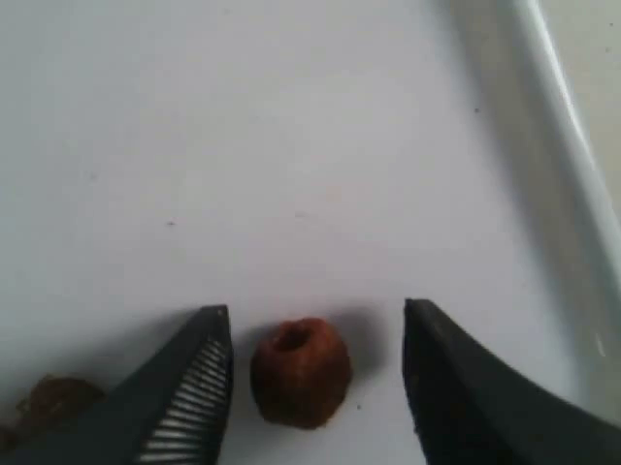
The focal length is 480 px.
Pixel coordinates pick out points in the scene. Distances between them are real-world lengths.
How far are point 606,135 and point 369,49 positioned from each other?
0.069 meters

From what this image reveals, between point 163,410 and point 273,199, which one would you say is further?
point 273,199

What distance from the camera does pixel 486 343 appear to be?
0.134 meters

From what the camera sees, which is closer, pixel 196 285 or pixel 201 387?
pixel 201 387

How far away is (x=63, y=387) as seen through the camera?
11.4cm

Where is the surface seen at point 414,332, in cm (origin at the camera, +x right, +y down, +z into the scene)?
(2.3, 2.7, 10.6)

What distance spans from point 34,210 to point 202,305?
46mm

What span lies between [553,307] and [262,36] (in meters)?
0.106

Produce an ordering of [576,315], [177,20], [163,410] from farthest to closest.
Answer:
[576,315] → [177,20] → [163,410]

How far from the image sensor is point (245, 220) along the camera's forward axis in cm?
12.1

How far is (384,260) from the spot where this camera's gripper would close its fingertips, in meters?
0.027

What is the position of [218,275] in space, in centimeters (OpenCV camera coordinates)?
(-2.3, 1.7, 12.2)

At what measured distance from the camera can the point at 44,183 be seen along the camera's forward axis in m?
0.114

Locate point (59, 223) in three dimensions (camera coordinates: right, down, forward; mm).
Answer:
(-60, 3, 116)

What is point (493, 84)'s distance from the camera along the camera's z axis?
0.121 meters

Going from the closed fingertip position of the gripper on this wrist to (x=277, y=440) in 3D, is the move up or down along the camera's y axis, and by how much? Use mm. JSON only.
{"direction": "down", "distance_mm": 31}

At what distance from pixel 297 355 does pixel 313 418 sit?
0.046ft

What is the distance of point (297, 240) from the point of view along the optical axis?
0.123 meters

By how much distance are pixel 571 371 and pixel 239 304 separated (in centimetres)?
9.4

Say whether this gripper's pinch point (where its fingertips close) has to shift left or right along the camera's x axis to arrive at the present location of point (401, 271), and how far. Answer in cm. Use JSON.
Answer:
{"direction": "right", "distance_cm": 2.3}

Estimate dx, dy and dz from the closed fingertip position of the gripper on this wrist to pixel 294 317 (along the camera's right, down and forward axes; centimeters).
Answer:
(-0.5, -0.4, 0.7)

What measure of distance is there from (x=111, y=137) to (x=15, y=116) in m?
0.021

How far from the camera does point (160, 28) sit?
111 millimetres

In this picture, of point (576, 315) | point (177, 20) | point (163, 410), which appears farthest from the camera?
point (576, 315)

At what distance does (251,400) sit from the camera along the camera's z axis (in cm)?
12.8

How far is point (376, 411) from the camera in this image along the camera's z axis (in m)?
0.133

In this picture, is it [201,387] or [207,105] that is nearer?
[201,387]
